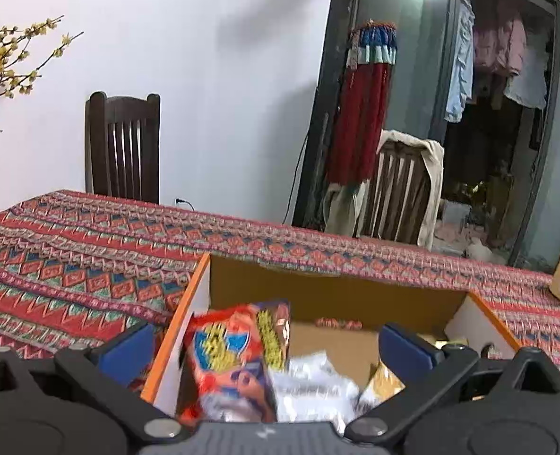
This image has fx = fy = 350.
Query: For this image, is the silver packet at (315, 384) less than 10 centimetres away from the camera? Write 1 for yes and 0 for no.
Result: 0
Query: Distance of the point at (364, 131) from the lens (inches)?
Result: The depth is 58.8 inches.
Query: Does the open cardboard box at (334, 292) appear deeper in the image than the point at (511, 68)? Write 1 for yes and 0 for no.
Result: 0
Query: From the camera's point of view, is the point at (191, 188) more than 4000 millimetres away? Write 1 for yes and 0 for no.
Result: 0
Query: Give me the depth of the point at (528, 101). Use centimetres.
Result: The camera is 237.5 centimetres from the point at (528, 101).
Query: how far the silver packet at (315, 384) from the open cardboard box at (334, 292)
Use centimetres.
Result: About 16.0 centimetres apart.
